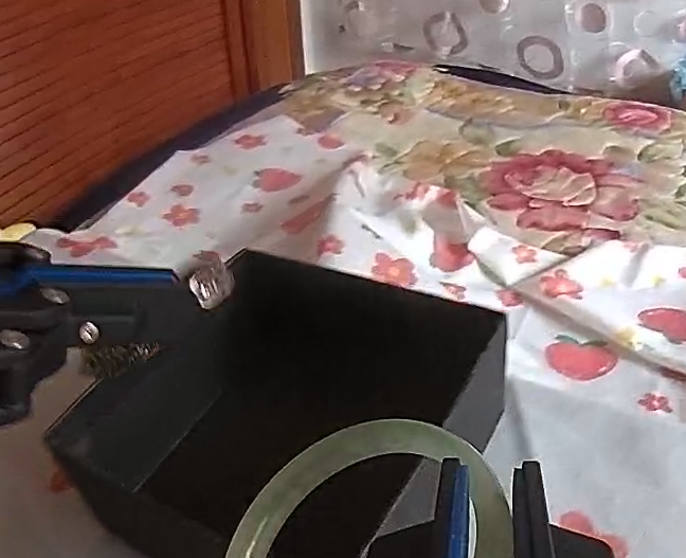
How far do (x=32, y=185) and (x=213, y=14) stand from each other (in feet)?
1.715

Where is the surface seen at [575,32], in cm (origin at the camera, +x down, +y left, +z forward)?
(-78.6, -69.1, 184.7)

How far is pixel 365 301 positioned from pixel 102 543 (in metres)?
0.151

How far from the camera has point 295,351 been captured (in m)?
0.297

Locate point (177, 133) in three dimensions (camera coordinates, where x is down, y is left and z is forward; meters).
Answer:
(-0.289, 0.341, 1.268)

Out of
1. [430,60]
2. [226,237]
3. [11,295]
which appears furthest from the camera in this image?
[430,60]

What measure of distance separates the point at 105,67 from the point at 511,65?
1.399 meters

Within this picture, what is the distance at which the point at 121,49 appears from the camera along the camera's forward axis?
109.0 cm

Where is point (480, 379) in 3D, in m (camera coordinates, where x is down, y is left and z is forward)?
(0.035, -0.047, 0.221)

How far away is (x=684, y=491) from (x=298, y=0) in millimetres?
2354

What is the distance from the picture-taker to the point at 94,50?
1.042m

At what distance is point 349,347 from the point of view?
27.9cm

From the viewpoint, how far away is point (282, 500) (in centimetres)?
14.9

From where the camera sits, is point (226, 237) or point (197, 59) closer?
point (226, 237)

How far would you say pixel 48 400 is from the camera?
320 mm

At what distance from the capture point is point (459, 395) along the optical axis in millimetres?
207

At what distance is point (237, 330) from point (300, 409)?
0.149 feet

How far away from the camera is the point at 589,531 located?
0.218 meters

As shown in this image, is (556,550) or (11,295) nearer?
(556,550)

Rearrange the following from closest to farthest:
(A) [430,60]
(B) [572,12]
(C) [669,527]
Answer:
(C) [669,527] < (B) [572,12] < (A) [430,60]

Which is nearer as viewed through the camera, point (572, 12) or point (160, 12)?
point (160, 12)

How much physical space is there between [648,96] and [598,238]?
123.9cm

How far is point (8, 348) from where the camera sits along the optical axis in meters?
0.125
